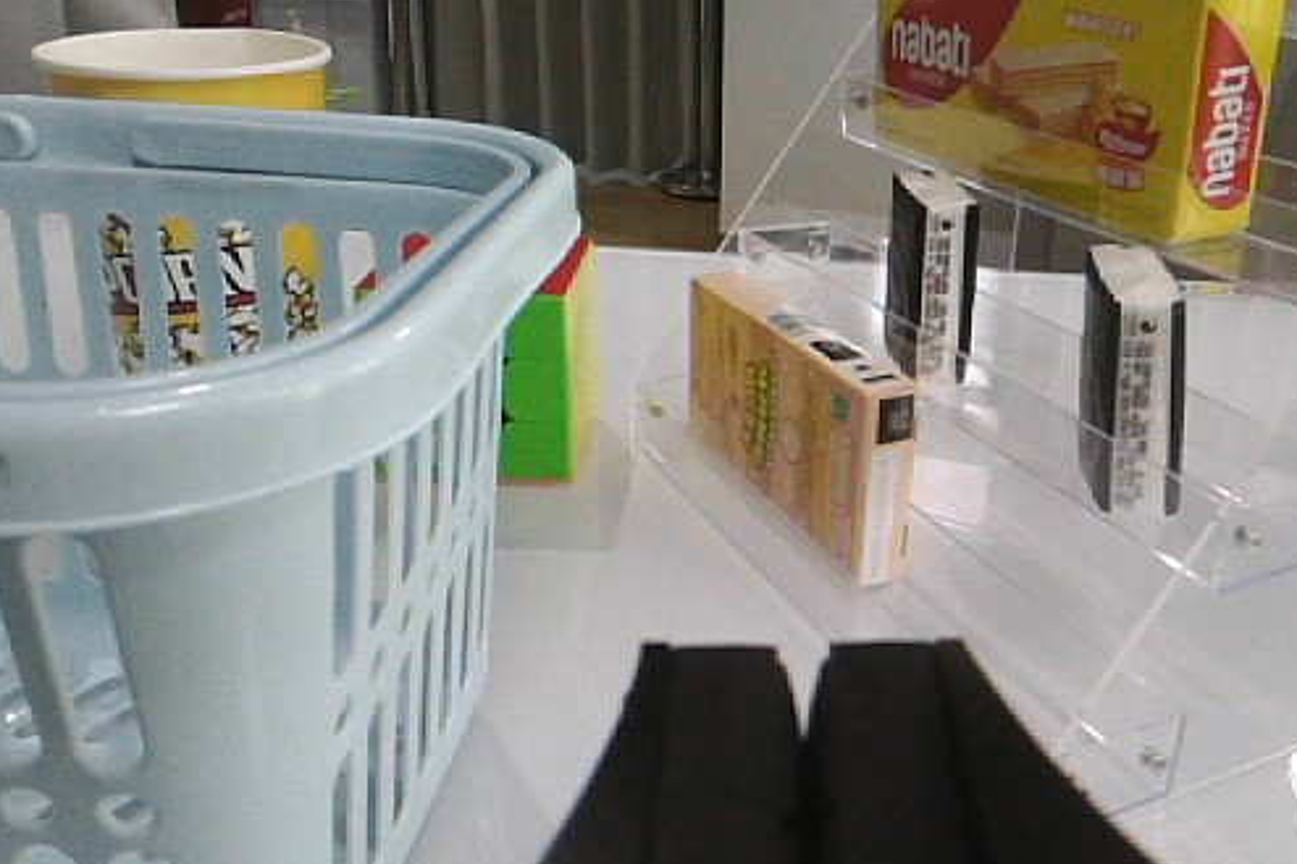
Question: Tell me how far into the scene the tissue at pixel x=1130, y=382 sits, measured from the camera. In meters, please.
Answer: Maybe 0.393 meters.

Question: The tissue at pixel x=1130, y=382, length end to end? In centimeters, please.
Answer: Around 8.3 centimeters, longest side.

